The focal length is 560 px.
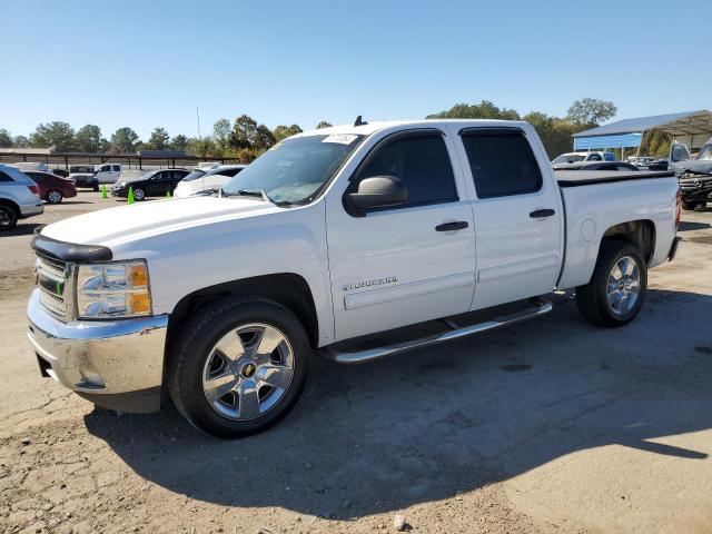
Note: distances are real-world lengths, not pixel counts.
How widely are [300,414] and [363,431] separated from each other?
48cm

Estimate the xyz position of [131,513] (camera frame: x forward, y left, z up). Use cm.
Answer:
(275, 111, -122)

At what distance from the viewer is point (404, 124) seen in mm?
4109

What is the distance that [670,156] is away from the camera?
61.8ft

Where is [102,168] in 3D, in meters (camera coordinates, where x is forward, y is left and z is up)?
(41.56, 18.95, 7.37)

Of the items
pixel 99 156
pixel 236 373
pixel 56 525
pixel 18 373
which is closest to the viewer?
pixel 56 525

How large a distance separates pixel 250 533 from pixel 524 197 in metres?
3.22

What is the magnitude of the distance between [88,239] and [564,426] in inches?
122

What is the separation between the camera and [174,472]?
3104mm

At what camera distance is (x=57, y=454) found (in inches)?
130

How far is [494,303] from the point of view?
450cm

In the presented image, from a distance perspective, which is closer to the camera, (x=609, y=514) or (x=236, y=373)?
(x=609, y=514)

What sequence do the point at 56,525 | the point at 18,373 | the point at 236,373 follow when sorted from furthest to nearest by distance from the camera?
1. the point at 18,373
2. the point at 236,373
3. the point at 56,525

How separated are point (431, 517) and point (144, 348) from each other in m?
1.74

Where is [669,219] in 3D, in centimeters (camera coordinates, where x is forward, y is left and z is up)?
(570, -321, 49)

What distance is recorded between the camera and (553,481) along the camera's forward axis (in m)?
2.94

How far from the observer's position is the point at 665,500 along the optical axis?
276cm

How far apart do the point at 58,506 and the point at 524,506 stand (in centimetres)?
233

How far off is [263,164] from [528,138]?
2.30 meters

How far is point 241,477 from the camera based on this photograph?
119 inches

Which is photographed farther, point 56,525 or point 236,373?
point 236,373

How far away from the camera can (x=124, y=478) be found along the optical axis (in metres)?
3.05

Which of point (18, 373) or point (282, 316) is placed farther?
point (18, 373)
